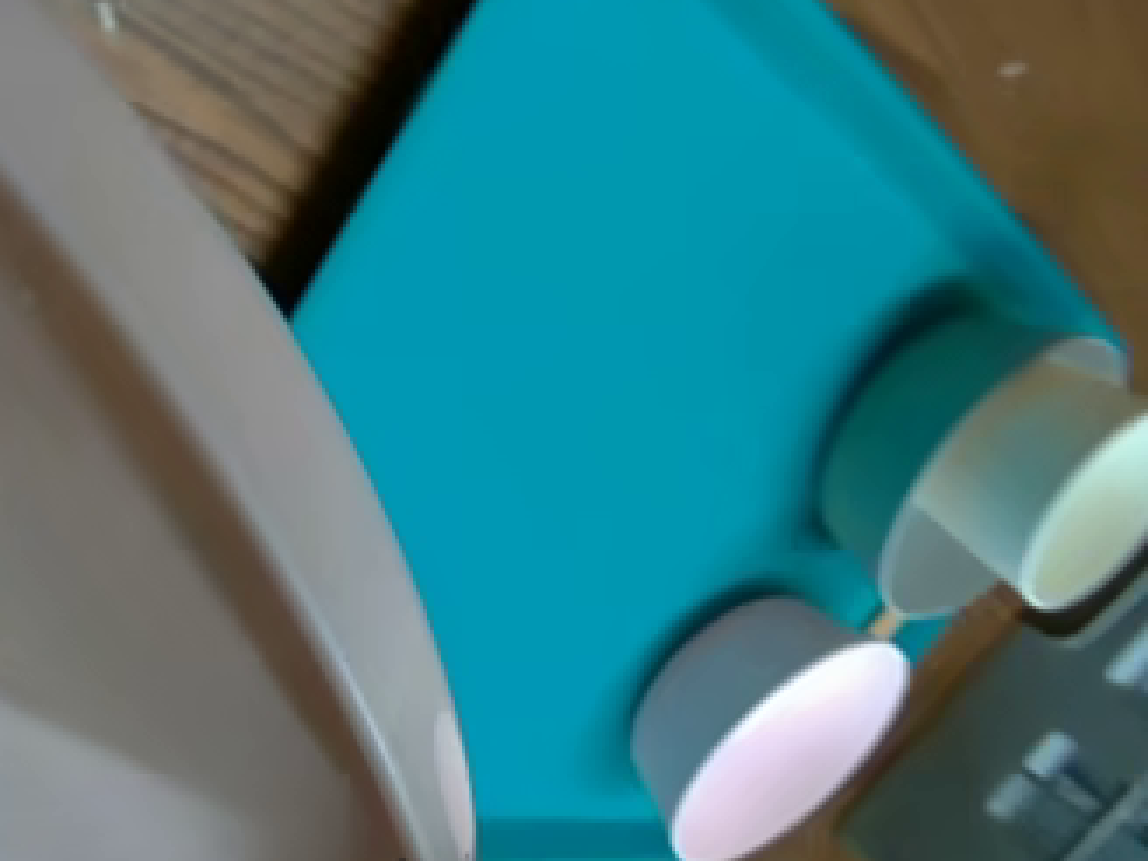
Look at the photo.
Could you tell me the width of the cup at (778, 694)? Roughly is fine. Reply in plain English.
It's about 10 cm across.
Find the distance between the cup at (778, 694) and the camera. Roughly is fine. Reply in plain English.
Roughly 42 cm.
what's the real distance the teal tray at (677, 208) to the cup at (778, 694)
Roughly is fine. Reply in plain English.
Approximately 19 cm.
